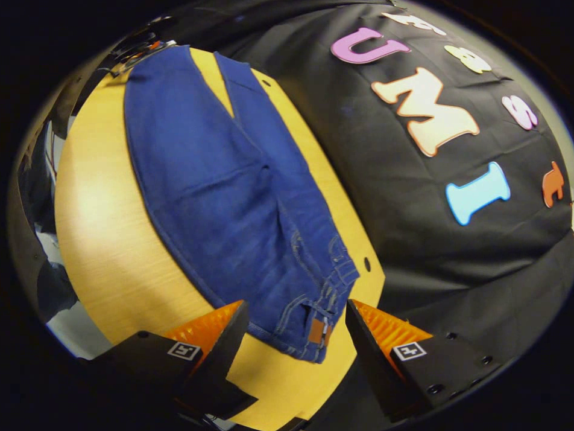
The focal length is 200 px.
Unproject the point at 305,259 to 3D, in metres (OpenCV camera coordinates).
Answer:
(0.030, 0.082, 0.306)

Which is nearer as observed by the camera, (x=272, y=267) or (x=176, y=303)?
(x=176, y=303)

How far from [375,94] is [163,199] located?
743 mm

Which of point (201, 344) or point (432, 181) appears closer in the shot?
point (201, 344)

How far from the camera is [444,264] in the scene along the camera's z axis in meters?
0.576

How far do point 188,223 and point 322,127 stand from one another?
69.2 centimetres

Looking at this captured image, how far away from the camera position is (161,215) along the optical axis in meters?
0.168

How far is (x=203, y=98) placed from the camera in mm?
274

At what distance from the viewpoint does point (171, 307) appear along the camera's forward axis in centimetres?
13.7

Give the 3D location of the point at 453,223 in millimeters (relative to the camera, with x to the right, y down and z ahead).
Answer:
(601, 27, 511)

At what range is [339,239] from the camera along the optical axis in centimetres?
47.5

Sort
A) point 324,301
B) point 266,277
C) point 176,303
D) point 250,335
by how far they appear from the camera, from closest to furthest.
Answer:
point 176,303
point 250,335
point 266,277
point 324,301

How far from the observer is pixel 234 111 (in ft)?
1.179

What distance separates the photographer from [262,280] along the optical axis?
0.229 meters

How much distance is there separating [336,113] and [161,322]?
0.816 metres

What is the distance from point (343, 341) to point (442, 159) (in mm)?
680

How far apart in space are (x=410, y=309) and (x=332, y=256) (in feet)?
2.373

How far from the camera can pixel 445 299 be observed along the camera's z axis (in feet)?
1.883

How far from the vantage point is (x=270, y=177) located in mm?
340

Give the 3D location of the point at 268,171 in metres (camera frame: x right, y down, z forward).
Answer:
(-0.035, -0.089, 0.337)

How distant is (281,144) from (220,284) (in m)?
0.399

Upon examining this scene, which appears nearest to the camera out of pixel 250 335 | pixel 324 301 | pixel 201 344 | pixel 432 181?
pixel 201 344
